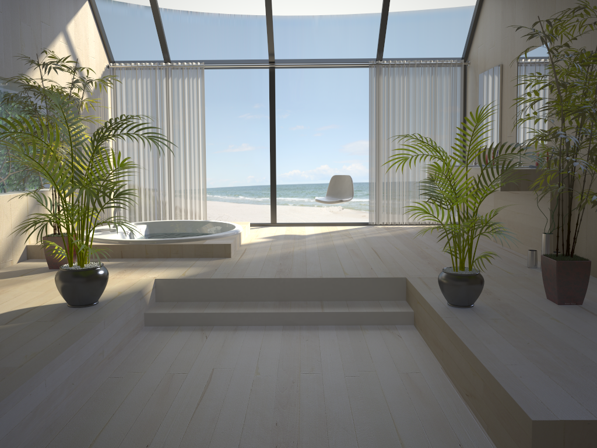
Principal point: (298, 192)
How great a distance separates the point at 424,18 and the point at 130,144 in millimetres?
12291

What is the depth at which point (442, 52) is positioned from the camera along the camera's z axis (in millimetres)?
16072

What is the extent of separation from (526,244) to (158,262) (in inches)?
126

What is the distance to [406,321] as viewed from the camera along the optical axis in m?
3.50

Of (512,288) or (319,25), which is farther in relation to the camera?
(319,25)

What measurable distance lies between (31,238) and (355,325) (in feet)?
10.1

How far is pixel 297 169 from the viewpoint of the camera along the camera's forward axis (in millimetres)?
16982

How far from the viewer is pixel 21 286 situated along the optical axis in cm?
359

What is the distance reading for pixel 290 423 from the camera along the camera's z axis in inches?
86.8

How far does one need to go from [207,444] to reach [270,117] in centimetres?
503

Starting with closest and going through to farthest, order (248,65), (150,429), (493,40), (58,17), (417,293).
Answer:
1. (150,429)
2. (417,293)
3. (58,17)
4. (493,40)
5. (248,65)

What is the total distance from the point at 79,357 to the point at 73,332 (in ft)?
0.50

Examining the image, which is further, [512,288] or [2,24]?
[2,24]

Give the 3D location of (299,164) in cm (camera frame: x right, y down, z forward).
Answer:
(3, -95, 1696)

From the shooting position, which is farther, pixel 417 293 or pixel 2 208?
pixel 2 208

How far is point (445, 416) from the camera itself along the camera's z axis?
2253 millimetres

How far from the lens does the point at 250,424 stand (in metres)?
2.20

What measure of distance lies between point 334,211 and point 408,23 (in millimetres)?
6432

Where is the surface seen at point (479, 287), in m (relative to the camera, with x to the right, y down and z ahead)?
(1.02, 0.53, 2.91)

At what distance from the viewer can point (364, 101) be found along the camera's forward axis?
1667 cm

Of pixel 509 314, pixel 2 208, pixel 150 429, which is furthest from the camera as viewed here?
pixel 2 208

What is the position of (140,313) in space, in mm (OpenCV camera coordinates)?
(-1051, 803, 3439)

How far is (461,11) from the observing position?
15.8m
